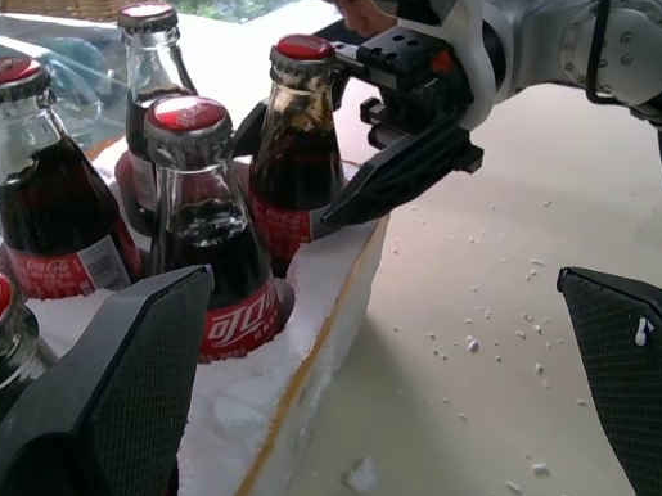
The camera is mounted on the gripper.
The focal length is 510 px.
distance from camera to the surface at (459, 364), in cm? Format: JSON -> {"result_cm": 31.1}
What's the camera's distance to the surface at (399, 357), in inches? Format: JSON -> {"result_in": 12.3}
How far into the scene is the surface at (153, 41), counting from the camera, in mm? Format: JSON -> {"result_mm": 245}
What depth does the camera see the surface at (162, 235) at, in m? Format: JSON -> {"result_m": 0.182}
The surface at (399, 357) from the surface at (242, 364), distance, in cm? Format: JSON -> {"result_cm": 14.3}
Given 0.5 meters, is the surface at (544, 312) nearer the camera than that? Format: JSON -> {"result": true}
